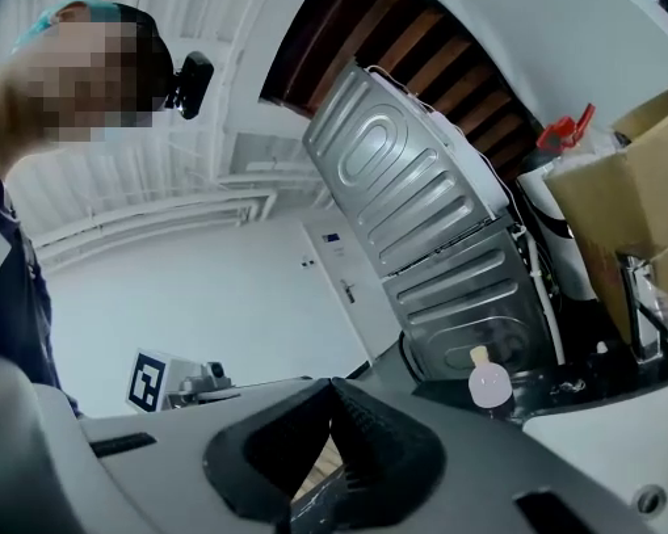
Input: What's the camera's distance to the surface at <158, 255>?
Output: 156.9 cm from the camera.
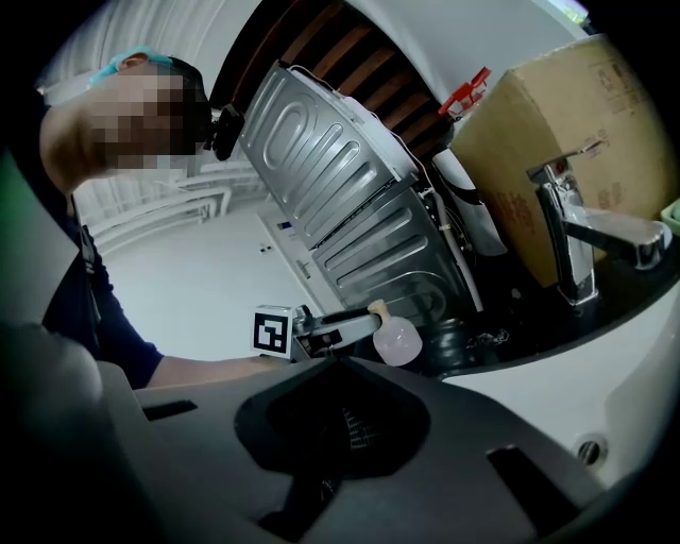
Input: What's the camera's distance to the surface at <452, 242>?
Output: 41.3 cm from the camera.
